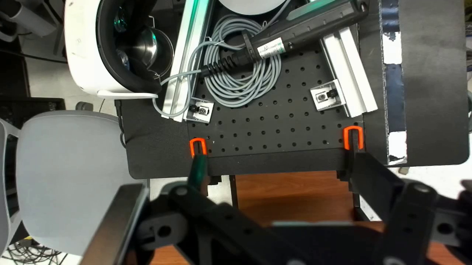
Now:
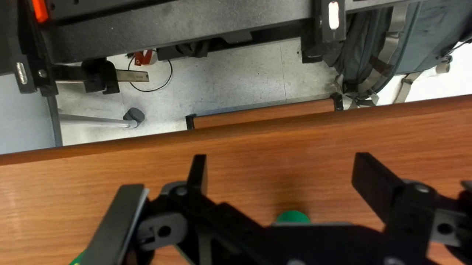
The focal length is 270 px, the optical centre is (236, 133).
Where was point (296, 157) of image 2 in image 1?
hidden
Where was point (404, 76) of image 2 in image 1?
hidden
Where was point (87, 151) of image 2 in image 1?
hidden
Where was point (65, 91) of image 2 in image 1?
hidden
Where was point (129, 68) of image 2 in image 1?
hidden
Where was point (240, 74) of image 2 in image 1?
hidden
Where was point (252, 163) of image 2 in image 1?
hidden
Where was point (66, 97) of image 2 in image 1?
hidden
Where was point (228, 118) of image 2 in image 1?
hidden
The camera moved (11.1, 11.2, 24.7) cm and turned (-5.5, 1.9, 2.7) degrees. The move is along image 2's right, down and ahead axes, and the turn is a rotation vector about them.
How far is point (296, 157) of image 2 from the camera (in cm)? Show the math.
Same point in image 1: hidden, so can't triangulate
Depth by eye: about 21.7 cm
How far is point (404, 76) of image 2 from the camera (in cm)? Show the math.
Same point in image 1: hidden, so can't triangulate
Depth by eye: about 86.0 cm
